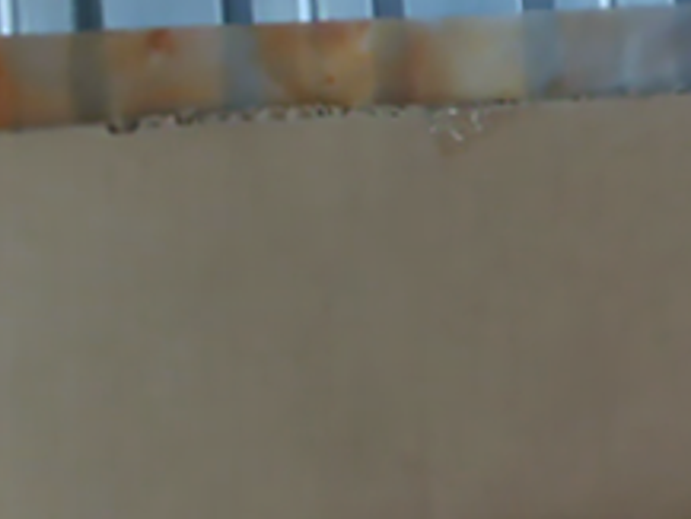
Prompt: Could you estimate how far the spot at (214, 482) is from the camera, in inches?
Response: I'd estimate 14.8 inches.

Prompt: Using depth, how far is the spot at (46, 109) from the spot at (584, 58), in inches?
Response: Estimated: 5.6 inches.

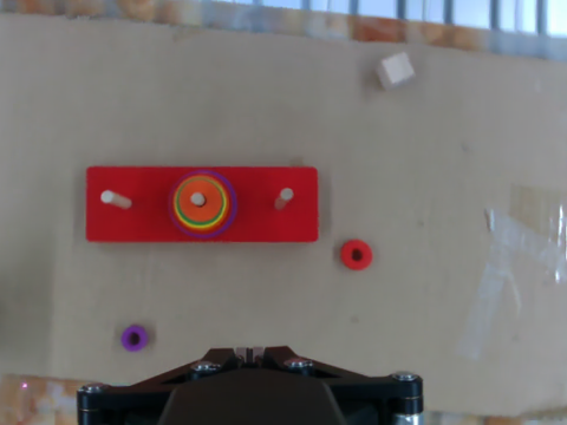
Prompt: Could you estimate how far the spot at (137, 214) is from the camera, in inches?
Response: I'd estimate 16.0 inches.

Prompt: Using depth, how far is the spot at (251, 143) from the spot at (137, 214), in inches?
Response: Estimated: 4.2 inches.

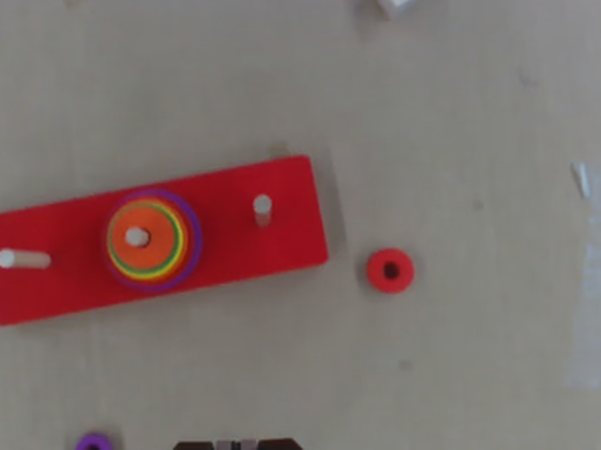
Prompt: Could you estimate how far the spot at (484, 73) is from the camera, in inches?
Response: I'd estimate 17.2 inches.

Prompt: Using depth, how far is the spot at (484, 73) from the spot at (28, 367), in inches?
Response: Estimated: 11.6 inches.

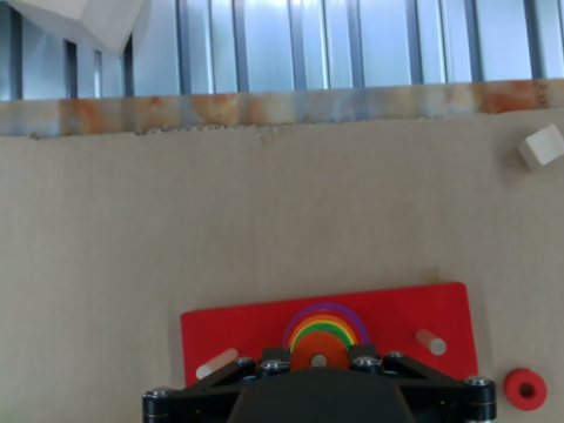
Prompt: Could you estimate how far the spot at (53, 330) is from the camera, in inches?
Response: I'd estimate 14.3 inches.

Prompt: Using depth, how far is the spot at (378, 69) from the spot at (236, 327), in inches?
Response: Estimated: 7.7 inches.

